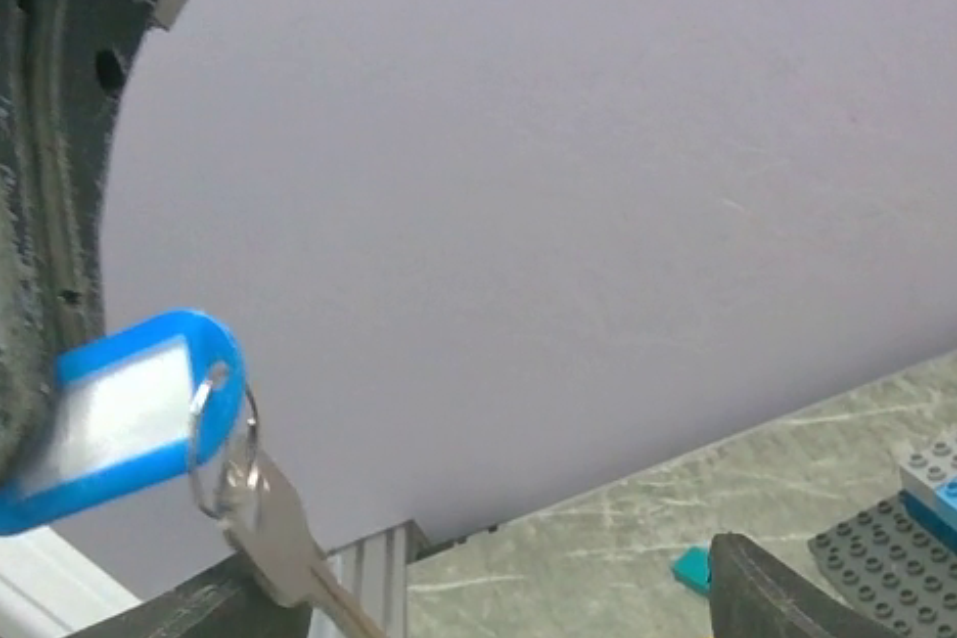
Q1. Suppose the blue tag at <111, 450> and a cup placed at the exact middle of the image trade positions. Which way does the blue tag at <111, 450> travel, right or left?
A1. right

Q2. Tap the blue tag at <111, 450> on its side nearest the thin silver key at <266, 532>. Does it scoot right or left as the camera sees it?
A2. left

